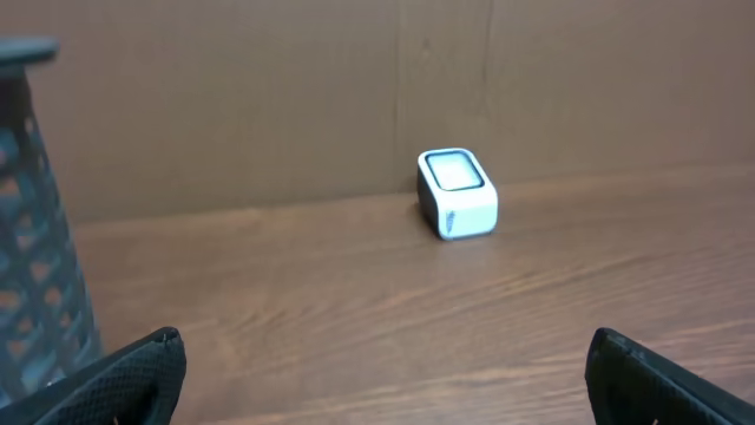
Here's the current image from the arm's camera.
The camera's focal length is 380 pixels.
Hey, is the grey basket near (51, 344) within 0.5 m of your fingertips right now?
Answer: yes
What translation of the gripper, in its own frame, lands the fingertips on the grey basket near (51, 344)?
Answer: 0.191 m to the left, 0.094 m down, 0.094 m forward
